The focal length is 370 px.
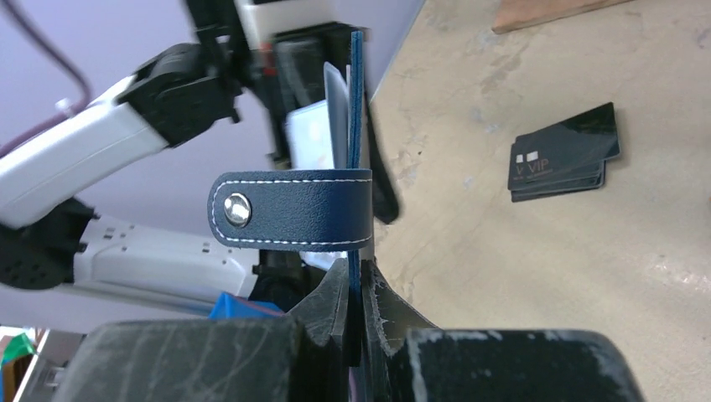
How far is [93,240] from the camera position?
0.40 metres

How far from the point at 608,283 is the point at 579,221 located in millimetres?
57

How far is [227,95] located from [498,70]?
1.083 ft

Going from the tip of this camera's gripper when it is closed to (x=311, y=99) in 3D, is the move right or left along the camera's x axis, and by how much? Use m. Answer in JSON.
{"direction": "left", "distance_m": 0.029}

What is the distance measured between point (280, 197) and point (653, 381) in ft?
0.93

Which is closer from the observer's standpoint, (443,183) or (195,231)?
(443,183)

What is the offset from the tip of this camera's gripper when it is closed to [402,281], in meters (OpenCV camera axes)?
(0.053, 0.072, 0.323)

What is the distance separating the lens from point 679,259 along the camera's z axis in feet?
0.81

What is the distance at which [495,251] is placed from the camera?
1.219ft

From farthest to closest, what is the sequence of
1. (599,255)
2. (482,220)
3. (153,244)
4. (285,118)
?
(153,244) → (482,220) → (599,255) → (285,118)

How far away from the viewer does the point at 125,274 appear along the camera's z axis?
1.371 feet

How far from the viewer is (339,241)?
0.10m

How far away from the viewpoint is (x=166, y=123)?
0.984 feet

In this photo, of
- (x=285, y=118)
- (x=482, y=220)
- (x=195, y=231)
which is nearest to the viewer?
(x=285, y=118)

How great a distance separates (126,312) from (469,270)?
0.81m

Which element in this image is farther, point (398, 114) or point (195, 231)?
point (195, 231)

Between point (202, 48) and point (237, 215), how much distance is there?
0.767ft

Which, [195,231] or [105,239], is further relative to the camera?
[195,231]

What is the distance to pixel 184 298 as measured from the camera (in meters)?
0.80

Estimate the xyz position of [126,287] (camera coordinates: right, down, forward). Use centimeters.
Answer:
(-49.1, 17.0, 75.0)

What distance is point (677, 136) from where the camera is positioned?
0.27 meters

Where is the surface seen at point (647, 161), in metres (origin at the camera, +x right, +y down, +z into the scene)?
(0.225, -0.035, 0.284)

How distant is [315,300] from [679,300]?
0.890ft

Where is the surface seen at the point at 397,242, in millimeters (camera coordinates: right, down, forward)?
(49, 50, 503)

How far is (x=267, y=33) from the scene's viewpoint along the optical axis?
213 millimetres

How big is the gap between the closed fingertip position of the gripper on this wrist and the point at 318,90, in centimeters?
12.4

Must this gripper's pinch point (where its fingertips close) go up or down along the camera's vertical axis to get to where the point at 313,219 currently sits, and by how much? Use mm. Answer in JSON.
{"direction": "up", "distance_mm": 23}
